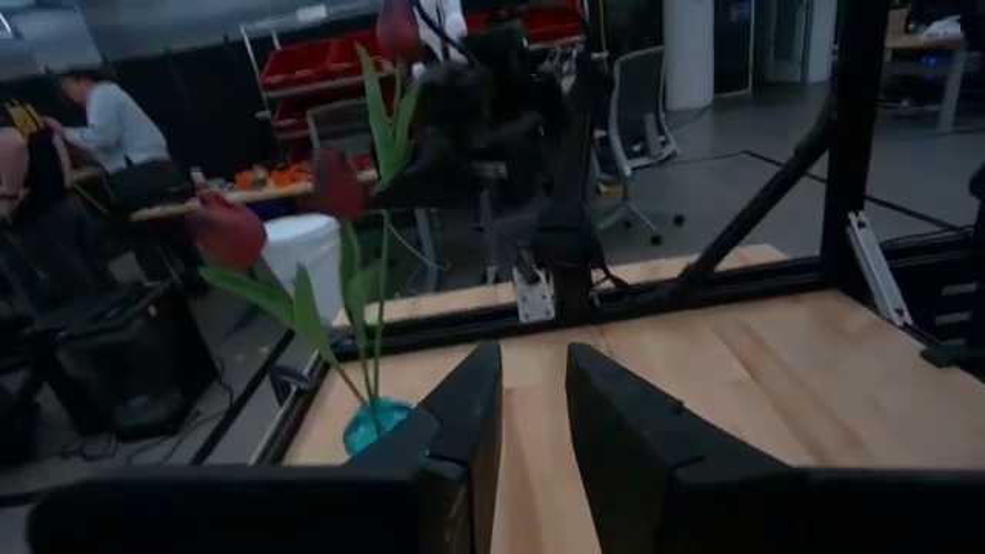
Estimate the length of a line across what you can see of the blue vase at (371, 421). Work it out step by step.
Actual size ~ 5.8 cm
Opposite edges: (344, 441), (399, 401)
Size in the image = sqrt((399 - 344)**2 + (441 - 401)**2) = 68 px
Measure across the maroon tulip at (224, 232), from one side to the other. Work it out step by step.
Actual size ~ 3.2 cm
Opposite edges: (212, 255), (240, 205)
Size in the image = sqrt((240 - 212)**2 + (255 - 205)**2) = 57 px
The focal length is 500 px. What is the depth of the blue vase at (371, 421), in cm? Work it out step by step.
Distance = focal length * actual size / size in the image = 500 * 5.8 / 68 = 42.6 cm
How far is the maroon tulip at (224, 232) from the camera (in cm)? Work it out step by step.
Distance = focal length * actual size / size in the image = 500 * 3.2 / 57 = 28.1 cm
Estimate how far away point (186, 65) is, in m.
3.44
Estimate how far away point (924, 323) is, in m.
0.70
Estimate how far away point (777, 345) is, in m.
0.59
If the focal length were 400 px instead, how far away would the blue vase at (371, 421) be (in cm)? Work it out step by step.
Distance = focal length * actual size / size in the image = 400 * 5.8 / 68 = 34.1 cm
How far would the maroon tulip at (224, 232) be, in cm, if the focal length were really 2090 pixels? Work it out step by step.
Distance = focal length * actual size / size in the image = 2090 * 3.2 / 57 = 117.3 cm
